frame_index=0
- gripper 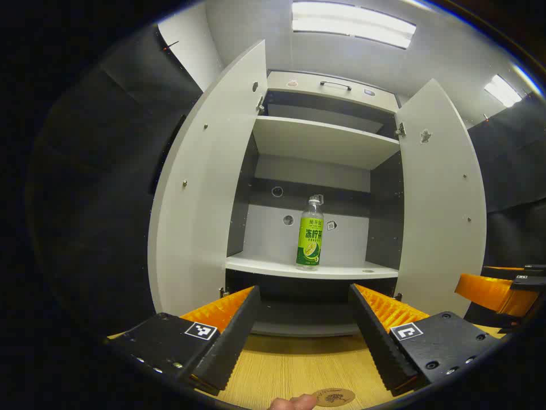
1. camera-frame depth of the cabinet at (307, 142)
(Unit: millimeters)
approximately 555 millimeters
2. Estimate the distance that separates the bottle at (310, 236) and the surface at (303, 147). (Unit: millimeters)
approximately 348 millimeters
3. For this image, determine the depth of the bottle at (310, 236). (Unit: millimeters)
approximately 420 millimeters
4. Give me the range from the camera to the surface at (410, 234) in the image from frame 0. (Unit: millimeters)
approximately 360 millimeters
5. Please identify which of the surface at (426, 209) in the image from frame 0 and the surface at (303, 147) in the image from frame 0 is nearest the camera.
the surface at (426, 209) in the image from frame 0
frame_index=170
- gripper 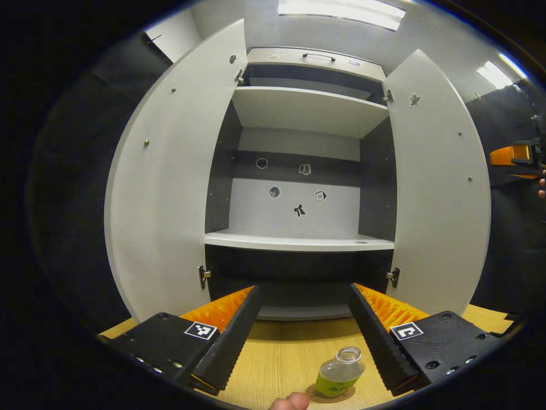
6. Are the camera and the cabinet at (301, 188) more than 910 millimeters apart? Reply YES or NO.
NO
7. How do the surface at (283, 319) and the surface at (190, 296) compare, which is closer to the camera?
the surface at (190, 296)
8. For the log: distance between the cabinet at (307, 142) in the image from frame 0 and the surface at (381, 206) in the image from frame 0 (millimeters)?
approximately 354 millimeters
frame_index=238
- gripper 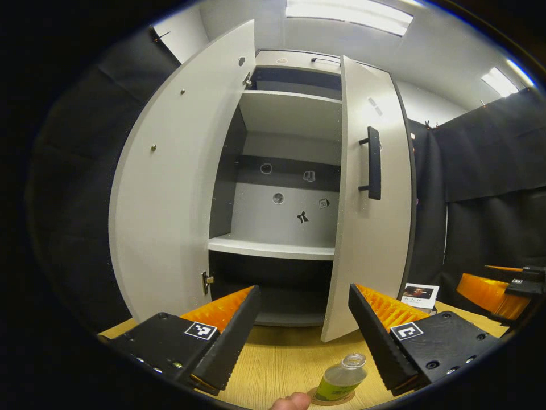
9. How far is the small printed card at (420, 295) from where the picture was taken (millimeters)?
approximately 376 millimeters
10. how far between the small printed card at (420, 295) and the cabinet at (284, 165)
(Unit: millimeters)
approximately 691 millimeters
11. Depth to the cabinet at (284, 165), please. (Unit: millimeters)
approximately 629 millimeters
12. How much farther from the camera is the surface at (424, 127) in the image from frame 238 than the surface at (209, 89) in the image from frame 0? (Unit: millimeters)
665 millimeters
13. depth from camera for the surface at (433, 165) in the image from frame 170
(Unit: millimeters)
approximately 249 millimeters
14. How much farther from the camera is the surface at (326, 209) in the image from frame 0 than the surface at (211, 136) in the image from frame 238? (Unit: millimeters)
352 millimeters
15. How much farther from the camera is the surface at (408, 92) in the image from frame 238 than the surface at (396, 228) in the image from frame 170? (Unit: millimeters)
575 millimeters
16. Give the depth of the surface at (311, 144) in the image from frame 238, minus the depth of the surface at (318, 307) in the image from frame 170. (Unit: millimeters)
234 millimeters
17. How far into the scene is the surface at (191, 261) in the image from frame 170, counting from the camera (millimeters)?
approximately 290 millimeters
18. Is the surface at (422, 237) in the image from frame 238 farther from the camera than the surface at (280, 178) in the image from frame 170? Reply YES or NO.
YES
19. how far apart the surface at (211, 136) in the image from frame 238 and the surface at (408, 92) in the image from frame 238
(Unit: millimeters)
approximately 1674 millimeters
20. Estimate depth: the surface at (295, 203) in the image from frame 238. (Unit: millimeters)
approximately 630 millimeters
